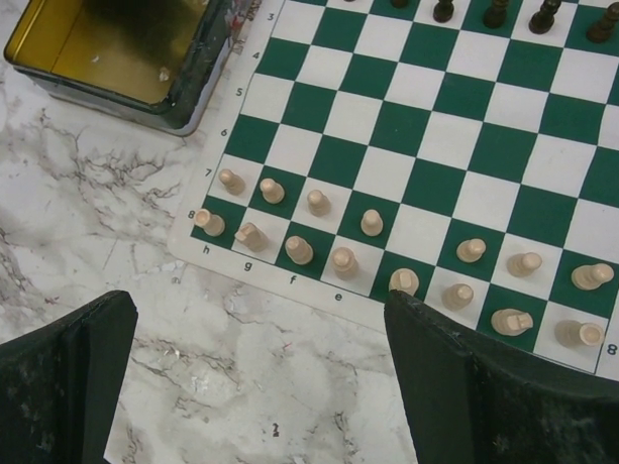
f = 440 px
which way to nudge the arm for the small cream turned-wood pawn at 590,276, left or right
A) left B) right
B
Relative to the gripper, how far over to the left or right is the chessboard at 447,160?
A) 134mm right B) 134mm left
A
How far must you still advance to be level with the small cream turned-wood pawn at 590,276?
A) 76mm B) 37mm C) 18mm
A
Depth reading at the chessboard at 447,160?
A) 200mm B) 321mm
B
